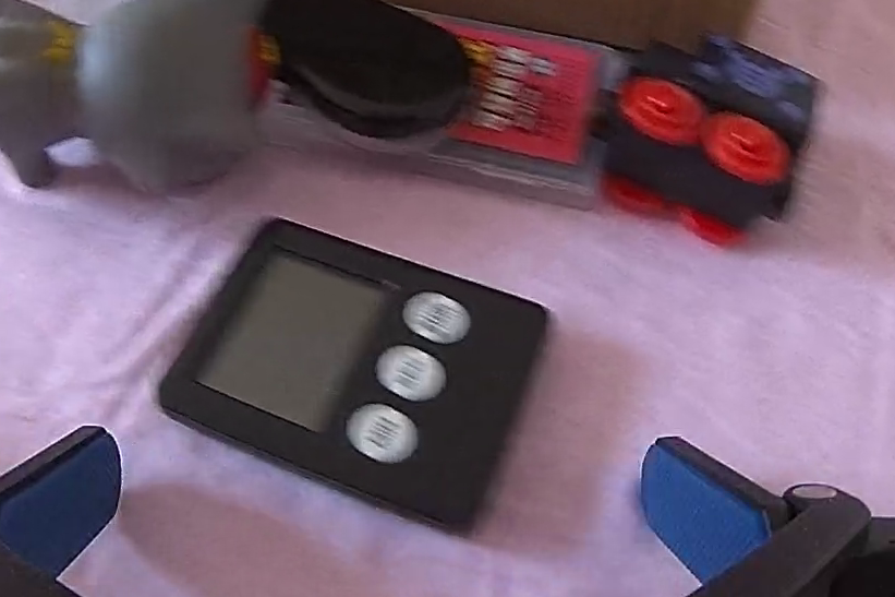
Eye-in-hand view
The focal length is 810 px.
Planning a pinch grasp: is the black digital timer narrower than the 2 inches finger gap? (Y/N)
N

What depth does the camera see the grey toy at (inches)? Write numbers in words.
Seven inches

